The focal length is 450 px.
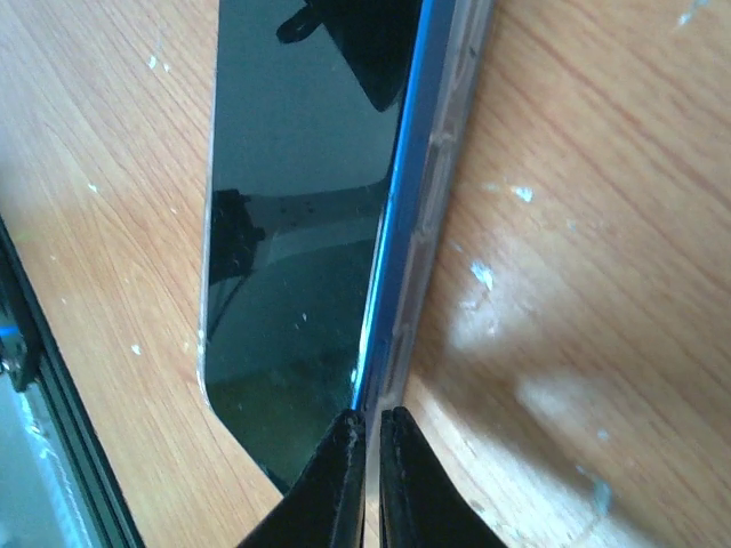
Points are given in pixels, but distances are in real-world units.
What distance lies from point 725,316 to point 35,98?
1.051 feet

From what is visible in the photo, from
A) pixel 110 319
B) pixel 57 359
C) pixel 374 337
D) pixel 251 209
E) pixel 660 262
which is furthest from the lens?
pixel 57 359

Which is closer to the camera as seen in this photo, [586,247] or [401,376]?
[586,247]

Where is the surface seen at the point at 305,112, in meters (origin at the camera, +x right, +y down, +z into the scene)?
(-0.014, -0.037, 0.103)

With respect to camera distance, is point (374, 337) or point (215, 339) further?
point (215, 339)

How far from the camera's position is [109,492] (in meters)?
0.264

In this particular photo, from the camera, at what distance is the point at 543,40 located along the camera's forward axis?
0.260 feet

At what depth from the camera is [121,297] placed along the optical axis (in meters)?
0.214

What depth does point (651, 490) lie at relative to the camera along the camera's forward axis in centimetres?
7.9

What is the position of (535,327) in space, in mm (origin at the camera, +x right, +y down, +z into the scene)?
(34, 11, 88)

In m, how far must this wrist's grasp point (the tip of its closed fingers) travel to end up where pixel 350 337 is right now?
0.019

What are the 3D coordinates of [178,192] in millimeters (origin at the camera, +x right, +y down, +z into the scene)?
(-69, -30, 166)

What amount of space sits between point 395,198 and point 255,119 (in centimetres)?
5.3

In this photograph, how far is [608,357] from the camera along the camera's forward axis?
80 millimetres

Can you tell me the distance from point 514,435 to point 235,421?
0.288 ft

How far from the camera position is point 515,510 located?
9.7cm

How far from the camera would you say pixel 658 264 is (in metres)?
0.073

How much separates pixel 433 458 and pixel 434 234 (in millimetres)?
45

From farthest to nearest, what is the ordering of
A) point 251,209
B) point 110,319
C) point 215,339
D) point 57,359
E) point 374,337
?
point 57,359 > point 110,319 > point 215,339 > point 251,209 > point 374,337

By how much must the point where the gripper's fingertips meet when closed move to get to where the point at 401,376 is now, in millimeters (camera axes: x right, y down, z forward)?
(7, -8, 11)

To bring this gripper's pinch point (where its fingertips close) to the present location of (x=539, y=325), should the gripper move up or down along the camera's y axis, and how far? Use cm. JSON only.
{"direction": "up", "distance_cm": 2.2}

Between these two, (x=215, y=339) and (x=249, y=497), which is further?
(x=249, y=497)

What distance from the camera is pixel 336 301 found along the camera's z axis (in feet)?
0.327

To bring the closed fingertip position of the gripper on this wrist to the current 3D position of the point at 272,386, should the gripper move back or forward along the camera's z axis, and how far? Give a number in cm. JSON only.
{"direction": "forward", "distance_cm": 2.7}

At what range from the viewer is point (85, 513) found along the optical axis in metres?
0.298

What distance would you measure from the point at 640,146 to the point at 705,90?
0.011 m

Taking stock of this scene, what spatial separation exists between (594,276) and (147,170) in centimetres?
16.7
